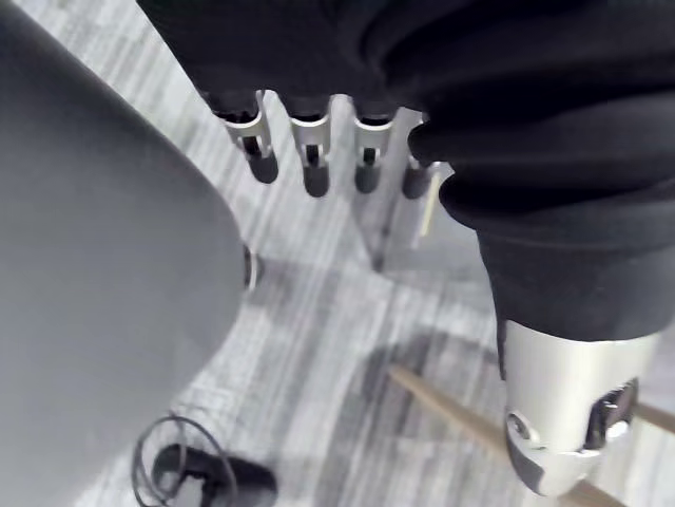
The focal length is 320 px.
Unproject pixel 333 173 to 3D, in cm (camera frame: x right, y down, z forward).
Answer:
(-2.2, -16.8, 59.1)

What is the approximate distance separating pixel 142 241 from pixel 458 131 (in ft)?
0.299

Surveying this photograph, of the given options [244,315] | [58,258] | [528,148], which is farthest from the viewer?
[244,315]

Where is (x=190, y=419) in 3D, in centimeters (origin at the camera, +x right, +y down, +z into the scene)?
(-23.4, 23.3, 48.7)

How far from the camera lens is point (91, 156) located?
81 mm

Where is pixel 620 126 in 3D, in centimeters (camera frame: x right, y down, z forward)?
(3.6, -1.8, 4.1)

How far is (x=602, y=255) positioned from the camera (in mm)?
54

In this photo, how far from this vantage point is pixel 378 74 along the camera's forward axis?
79 millimetres

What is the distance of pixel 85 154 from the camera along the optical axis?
3.15 inches

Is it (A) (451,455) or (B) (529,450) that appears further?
(A) (451,455)

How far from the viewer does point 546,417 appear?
0.093 metres

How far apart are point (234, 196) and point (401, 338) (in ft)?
1.285

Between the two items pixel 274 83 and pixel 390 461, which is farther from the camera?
pixel 390 461

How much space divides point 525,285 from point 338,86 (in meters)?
0.079

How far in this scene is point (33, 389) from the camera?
0.070 meters

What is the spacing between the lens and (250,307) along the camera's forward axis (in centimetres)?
53.1

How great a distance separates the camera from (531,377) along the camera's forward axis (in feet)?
0.280

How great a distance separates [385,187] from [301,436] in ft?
1.539

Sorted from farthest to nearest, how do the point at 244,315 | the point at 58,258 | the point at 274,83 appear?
the point at 244,315 > the point at 274,83 > the point at 58,258

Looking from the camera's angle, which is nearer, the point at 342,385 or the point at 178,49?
the point at 178,49

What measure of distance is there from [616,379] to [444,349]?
58.7 cm

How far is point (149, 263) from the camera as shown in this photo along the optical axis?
0.324 feet

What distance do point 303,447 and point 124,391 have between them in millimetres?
517
